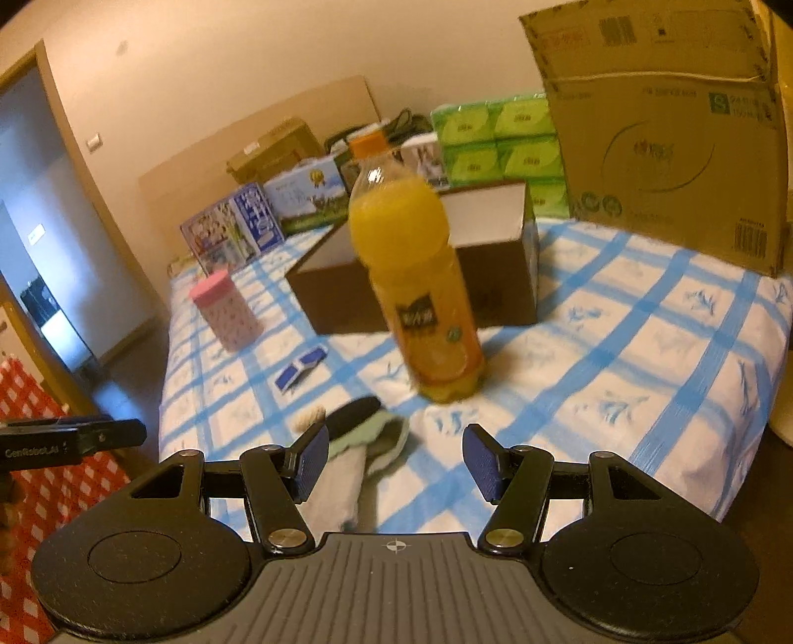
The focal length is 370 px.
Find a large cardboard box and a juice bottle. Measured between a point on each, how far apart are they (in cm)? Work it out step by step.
Large cardboard box: at (662, 94), depth ≈ 31.3 cm
Juice bottle: at (397, 215), depth ≈ 28.7 cm
Difference in the image plane ≈ 42.2 cm
Depth difference = 31.3 - 28.7 = 2.6 cm
Distance = sqrt(difference in the image plane^2 + depth difference^2) = sqrt(42.2^2 + 2.6^2) = 42.3 cm
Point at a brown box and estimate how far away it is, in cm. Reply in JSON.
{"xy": [287, 144], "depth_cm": 149.5}
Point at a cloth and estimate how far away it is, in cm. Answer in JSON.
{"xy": [653, 354], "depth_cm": 33.0}
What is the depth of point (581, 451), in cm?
28.5
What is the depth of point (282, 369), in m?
0.55
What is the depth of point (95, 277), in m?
2.20
